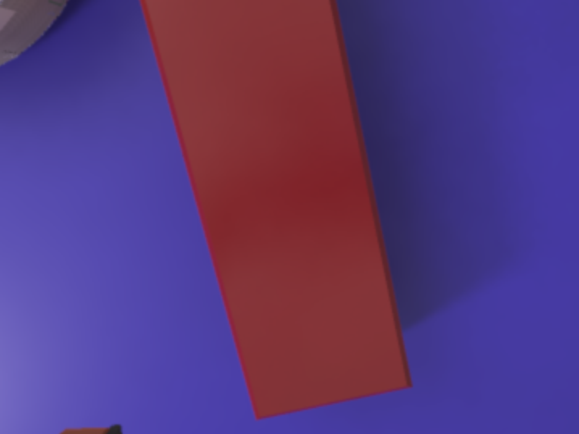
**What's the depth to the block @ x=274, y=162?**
12.0 centimeters

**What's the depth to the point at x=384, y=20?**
14.2 centimeters

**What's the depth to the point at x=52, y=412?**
16.4 centimeters

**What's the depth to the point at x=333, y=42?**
11.5 centimeters

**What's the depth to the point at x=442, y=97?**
14.5 centimeters

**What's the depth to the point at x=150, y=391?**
16.2 centimeters

